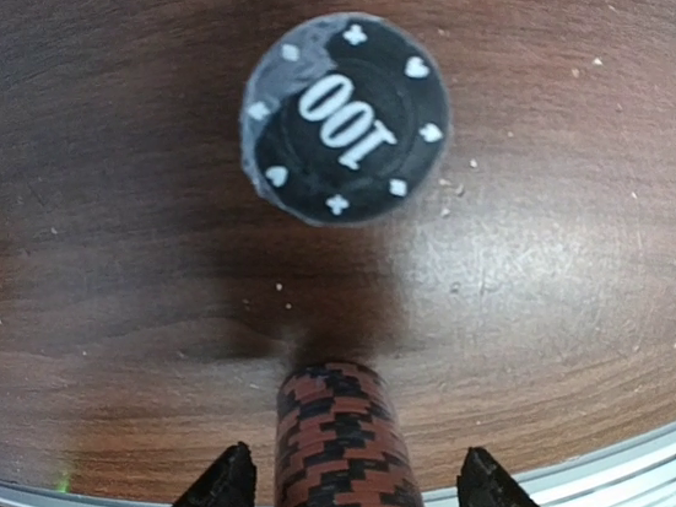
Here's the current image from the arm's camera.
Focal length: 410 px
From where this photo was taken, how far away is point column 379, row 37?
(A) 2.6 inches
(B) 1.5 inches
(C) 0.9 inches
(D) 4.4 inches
A
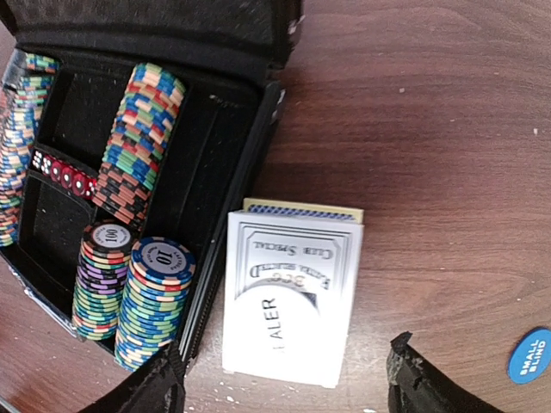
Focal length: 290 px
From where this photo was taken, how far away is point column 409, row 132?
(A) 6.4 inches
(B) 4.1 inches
A
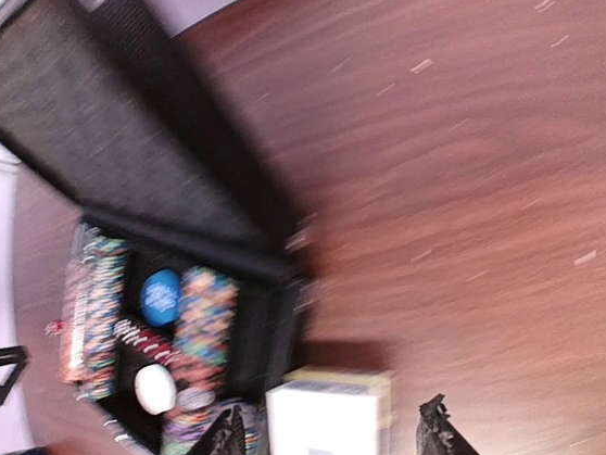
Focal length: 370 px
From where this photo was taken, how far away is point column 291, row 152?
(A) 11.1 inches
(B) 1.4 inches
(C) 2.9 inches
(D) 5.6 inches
A
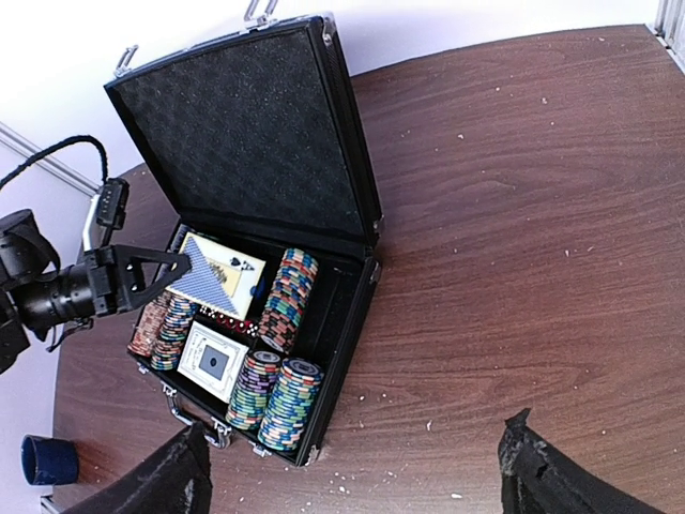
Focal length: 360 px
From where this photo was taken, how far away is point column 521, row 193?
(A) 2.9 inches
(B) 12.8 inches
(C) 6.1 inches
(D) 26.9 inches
B
